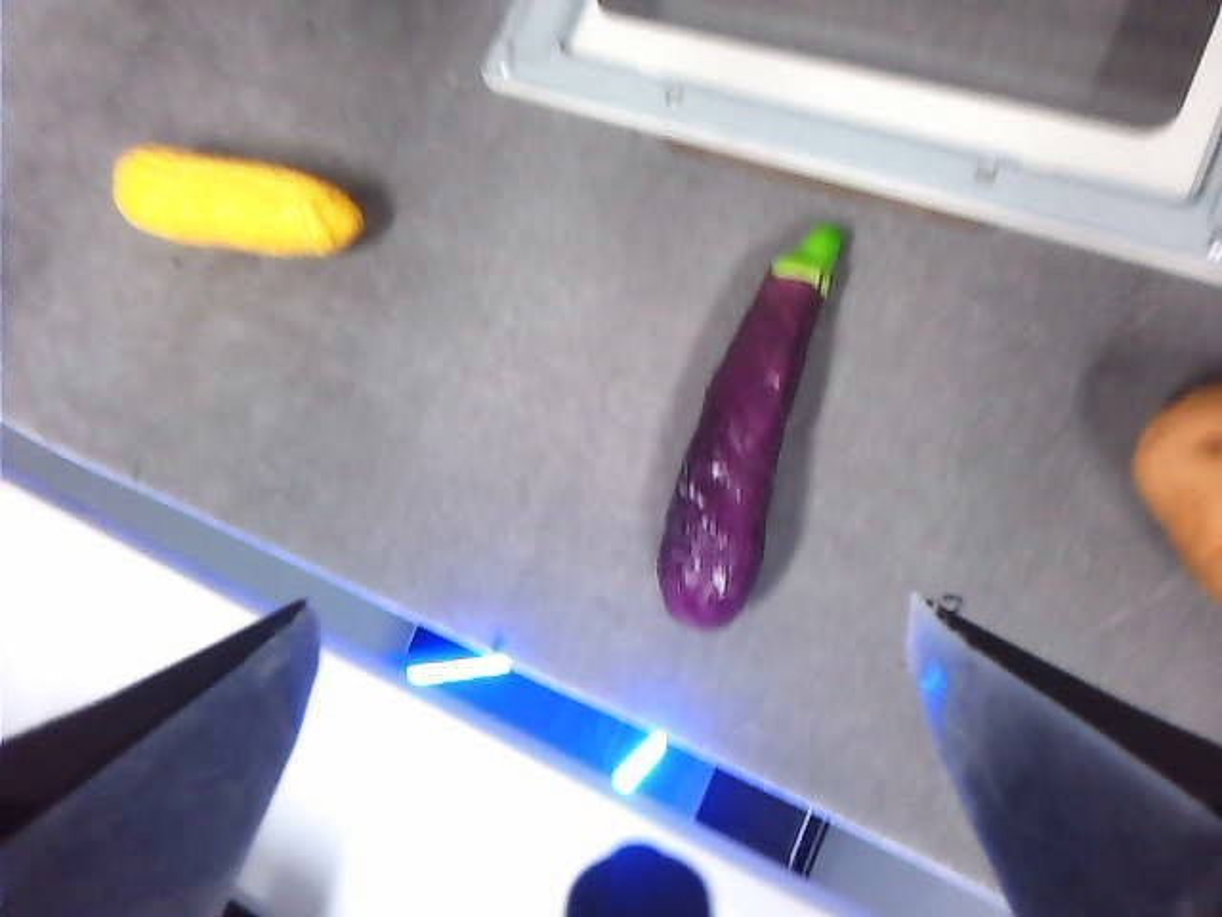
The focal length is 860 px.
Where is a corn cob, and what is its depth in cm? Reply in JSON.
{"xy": [237, 199], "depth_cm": 39.6}
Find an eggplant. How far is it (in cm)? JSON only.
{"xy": [747, 444], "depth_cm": 32.9}
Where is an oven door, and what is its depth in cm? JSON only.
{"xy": [898, 119], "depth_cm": 31.5}
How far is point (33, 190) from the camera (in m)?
0.484
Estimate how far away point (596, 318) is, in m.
0.387
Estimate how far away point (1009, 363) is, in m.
0.338
